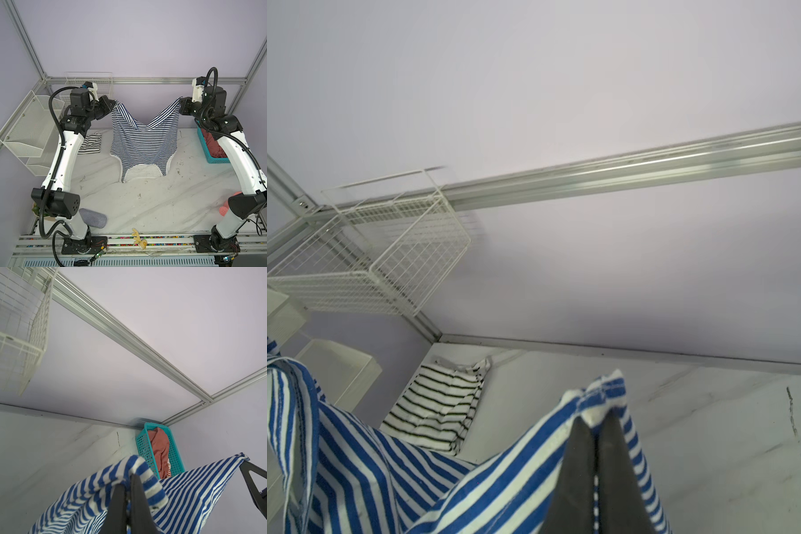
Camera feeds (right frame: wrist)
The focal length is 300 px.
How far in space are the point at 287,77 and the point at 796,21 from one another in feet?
2.013

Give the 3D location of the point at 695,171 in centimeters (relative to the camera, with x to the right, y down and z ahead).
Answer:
(17.6, -9.9, 29.8)

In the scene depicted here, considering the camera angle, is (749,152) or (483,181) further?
(483,181)

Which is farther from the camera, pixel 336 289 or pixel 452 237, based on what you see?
pixel 452 237

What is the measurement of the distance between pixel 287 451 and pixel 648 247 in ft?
1.294

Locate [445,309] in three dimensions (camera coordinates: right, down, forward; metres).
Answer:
(-0.213, 0.099, 0.823)

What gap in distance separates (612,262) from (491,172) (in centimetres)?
21.8

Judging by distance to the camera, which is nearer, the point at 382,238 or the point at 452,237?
the point at 452,237

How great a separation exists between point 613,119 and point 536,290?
1.175 feet

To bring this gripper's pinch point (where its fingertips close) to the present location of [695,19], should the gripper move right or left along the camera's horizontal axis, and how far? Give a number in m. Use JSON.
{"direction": "right", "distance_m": 0.119}

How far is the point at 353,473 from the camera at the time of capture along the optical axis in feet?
0.777

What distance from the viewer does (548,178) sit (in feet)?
1.283

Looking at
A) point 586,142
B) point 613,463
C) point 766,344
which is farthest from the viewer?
point 766,344

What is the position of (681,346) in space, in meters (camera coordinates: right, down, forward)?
(0.285, 0.143, 0.539)

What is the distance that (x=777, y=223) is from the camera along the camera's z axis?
308mm

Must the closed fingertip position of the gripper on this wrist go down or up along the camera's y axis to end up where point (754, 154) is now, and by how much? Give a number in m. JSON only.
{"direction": "up", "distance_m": 0.156}

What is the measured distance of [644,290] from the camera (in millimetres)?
479

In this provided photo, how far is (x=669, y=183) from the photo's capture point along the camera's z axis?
321mm

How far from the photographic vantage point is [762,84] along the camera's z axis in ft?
0.765

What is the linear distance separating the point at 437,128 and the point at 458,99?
0.062 metres

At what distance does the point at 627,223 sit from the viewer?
402mm

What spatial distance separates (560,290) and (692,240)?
0.873 feet

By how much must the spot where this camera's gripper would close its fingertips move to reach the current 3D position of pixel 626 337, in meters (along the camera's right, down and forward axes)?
(0.173, 0.086, 0.497)

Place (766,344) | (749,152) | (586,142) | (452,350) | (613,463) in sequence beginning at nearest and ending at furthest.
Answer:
1. (613,463)
2. (749,152)
3. (586,142)
4. (766,344)
5. (452,350)

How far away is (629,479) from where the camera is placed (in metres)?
0.065

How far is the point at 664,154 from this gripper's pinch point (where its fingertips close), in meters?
0.300

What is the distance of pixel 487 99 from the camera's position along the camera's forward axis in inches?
14.47
